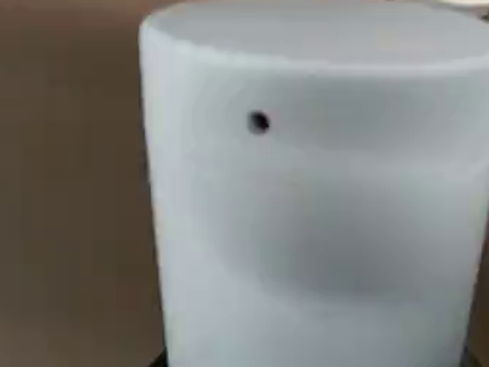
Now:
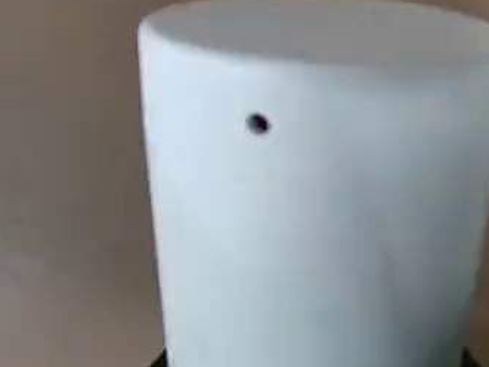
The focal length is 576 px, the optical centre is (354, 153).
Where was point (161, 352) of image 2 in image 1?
on the gripper
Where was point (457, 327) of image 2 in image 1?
on the gripper
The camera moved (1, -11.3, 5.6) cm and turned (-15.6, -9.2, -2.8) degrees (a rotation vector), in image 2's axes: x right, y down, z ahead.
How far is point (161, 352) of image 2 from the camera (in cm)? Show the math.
In image 1: it moves with the camera, so can't triangulate
Estimated depth ≈ 12.7 cm
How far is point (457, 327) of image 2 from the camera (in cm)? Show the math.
In image 1: it moves with the camera, so can't triangulate
Estimated depth ≈ 10.3 cm
